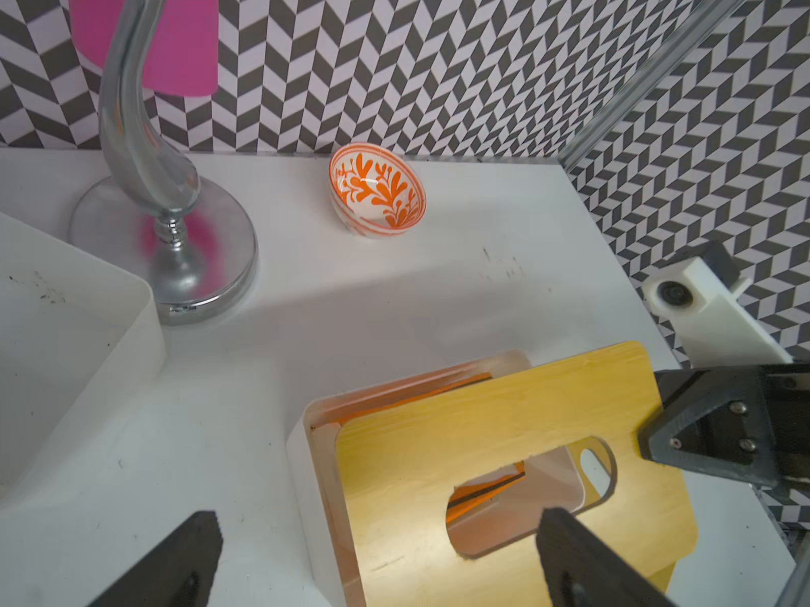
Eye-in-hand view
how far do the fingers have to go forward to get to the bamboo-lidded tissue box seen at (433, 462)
6.3 centimetres from the fingertips.
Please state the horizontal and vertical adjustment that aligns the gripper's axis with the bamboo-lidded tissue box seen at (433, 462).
Shift 3.5 centimetres to the right and 4.7 centimetres down.
